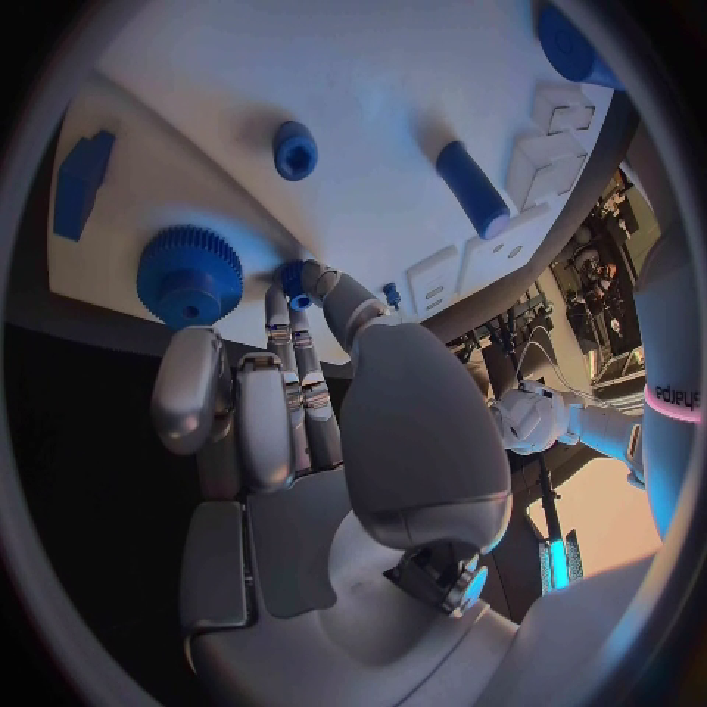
Operator: Estimate the distance from the camera to the gear at [190, 274]. Give it in m. Roughly is fine.
Robot: roughly 0.08 meters
Operator: Is it the case that the small peg at [296, 279] is closer to the camera than the surface at [285, 211]?
Robot: no
Operator: Which object has the greater depth, the surface at [476, 340] or the surface at [183, 279]?
Robot: the surface at [476, 340]
